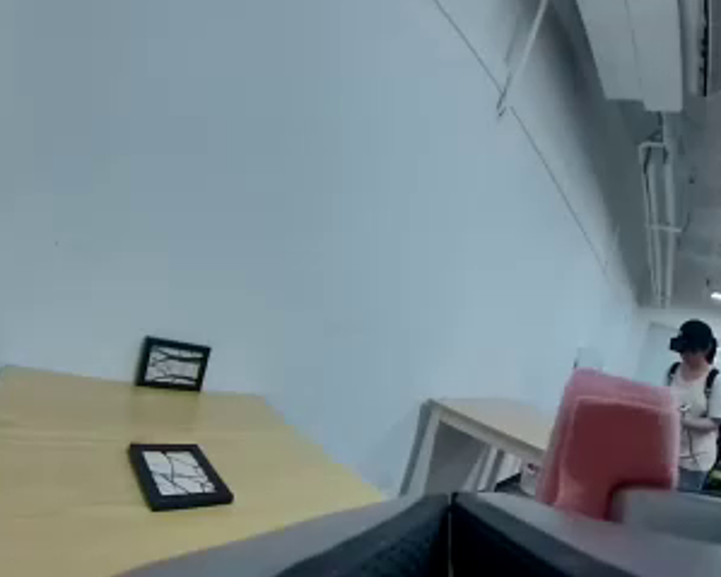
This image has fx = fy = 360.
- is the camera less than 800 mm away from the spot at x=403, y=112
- no
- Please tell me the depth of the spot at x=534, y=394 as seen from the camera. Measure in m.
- about 2.133 m
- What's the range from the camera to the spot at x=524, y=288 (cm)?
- about 178.3 cm
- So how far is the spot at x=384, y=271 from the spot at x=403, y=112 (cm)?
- about 50.6 cm
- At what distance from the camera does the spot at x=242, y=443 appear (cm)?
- about 64.3 cm
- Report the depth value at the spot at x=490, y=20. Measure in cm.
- about 124.5 cm
